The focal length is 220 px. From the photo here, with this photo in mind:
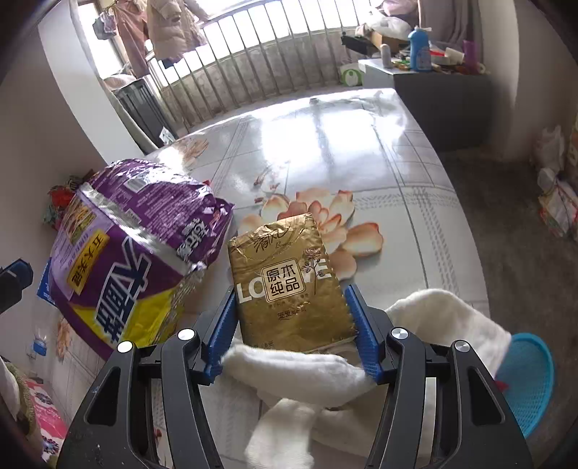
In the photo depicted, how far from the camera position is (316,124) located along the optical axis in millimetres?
253

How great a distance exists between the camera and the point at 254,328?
95 mm

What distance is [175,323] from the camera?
13.4cm

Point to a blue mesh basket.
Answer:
[523,382]

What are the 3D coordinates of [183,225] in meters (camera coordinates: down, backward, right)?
(-0.009, -0.144, -0.079)

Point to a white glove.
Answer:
(303, 371)

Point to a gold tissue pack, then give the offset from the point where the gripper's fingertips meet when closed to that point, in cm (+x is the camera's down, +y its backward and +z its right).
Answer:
(289, 288), offset (-1.3, 3.0, -0.4)

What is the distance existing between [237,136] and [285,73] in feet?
6.23

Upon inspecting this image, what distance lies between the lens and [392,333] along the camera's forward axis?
0.07 m

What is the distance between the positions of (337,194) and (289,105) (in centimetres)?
23.1

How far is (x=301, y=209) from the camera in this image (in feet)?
0.57

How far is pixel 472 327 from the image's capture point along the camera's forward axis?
0.280ft

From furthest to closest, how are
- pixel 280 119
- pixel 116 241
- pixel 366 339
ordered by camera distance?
pixel 280 119
pixel 116 241
pixel 366 339

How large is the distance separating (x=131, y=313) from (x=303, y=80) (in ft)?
7.17

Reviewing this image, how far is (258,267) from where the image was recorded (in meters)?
0.11

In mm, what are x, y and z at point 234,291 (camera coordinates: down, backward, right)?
(27, -107, -31)

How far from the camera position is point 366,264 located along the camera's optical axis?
0.13 meters

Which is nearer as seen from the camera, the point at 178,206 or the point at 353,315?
the point at 353,315

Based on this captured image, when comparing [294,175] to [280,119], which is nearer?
[294,175]

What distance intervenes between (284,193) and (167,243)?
10.7 centimetres
